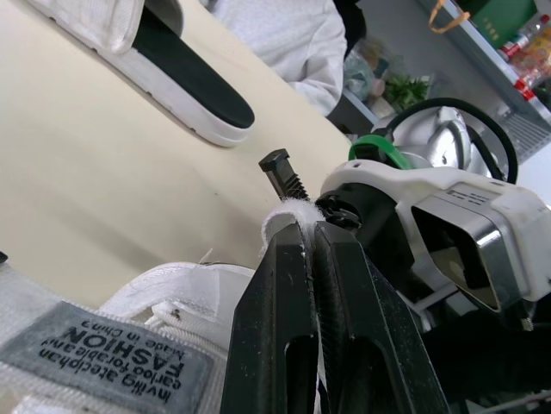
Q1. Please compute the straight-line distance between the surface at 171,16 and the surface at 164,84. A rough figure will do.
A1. 9 cm

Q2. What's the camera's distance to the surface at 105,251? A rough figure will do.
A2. 16 cm

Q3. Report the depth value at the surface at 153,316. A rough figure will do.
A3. 11 cm

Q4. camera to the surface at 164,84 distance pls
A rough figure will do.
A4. 27 cm

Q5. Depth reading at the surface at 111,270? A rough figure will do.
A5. 16 cm

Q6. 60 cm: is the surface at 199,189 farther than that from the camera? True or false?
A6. false

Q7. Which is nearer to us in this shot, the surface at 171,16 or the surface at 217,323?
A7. the surface at 217,323

